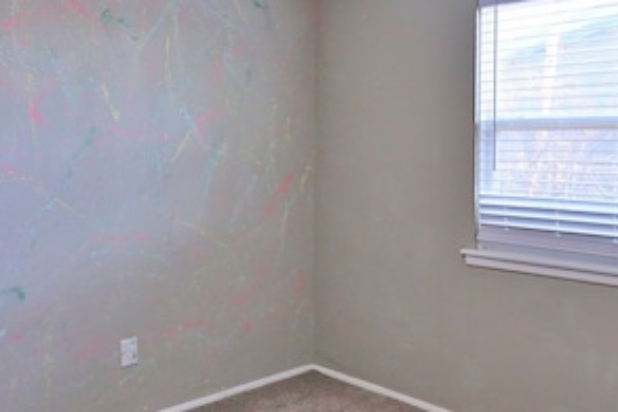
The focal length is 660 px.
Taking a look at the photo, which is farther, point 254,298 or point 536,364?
point 254,298

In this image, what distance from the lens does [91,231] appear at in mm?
2936

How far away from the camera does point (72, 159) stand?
9.35ft

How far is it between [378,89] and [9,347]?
198 cm

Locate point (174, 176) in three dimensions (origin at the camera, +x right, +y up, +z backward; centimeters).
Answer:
(-62, 15, -316)

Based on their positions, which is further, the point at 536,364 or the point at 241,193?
the point at 241,193

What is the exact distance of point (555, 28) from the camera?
2603 millimetres

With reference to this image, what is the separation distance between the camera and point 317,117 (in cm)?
371

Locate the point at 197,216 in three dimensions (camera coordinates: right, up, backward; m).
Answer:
(-0.52, -0.04, -3.27)

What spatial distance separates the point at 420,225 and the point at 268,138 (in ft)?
3.05

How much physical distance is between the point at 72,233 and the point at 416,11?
185 cm

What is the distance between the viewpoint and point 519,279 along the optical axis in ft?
9.26

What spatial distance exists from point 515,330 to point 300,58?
1.82 metres

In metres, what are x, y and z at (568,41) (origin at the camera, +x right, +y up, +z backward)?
(1.07, 0.68, -2.57)

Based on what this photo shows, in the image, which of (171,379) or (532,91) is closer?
(532,91)

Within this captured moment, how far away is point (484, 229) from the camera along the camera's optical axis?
9.64 feet

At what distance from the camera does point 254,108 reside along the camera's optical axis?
3.43 m

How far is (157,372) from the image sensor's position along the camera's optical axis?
321 centimetres

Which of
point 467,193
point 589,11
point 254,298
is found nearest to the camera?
point 589,11

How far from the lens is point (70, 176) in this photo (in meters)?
2.85

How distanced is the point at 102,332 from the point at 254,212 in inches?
36.2

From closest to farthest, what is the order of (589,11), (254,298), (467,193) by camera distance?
(589,11) → (467,193) → (254,298)

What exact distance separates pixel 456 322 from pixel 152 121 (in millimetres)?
1677
